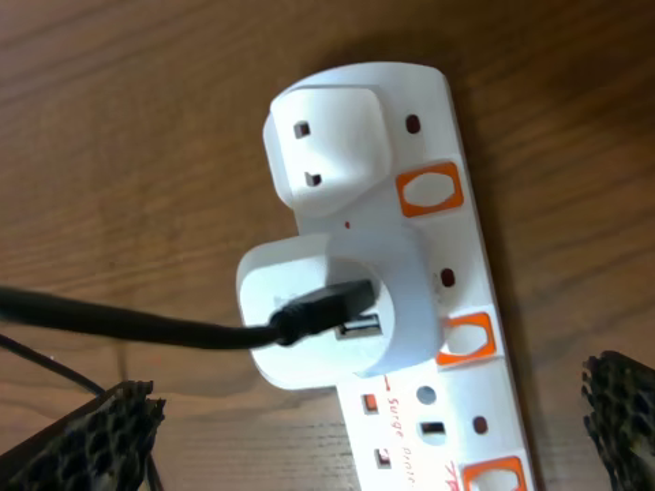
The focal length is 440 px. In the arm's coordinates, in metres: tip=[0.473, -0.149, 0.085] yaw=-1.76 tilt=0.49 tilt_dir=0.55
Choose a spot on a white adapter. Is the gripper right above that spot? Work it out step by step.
White adapter: at (377, 345)
Where the gripper would land: (394, 355)
Offset right in the picture ≈ -0.005 m
Offset up in the picture ≈ 0.003 m
Picture right, in the arm's axes = (cos(yaw), sin(yaw)) = (cos(-1.76), sin(-1.76)) = (-0.188, -0.982)
Picture up, in the arm's axes = (-sin(yaw), cos(yaw)) = (0.982, -0.188)
Move = offset right * picture right + offset up * picture up = -0.005 * (-0.188, -0.982) + 0.003 * (0.982, -0.188) = (0.004, 0.004) m
Target = tip + move = (0.473, -0.149) + (0.004, 0.004) = (0.477, -0.145) m
Length of the move = sqrt(0.004^2 + 0.004^2) = 0.006 m
Lined up (within 0.02 m)? 0.006 < 0.02, so yes
